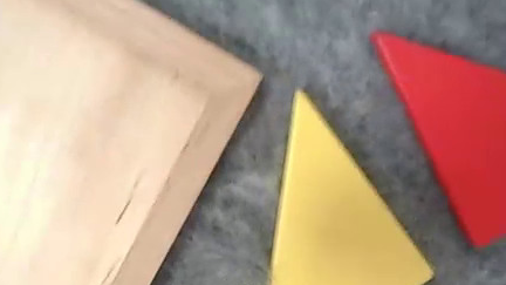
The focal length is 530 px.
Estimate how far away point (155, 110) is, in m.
0.149
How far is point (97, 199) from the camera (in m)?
0.155
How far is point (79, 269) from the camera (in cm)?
16.1
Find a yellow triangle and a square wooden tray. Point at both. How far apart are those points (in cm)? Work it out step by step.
Yellow triangle: at (347, 262), depth ≈ 15.8 cm
Square wooden tray: at (74, 117), depth ≈ 14.8 cm
Gap in the image plane ≈ 8.7 cm
Depth gap = 15.8 - 14.8 = 1.0 cm
Total distance = √(gap in the image plane² + depth gap²) = √(8.7² + 1.0²) = 8.8 cm
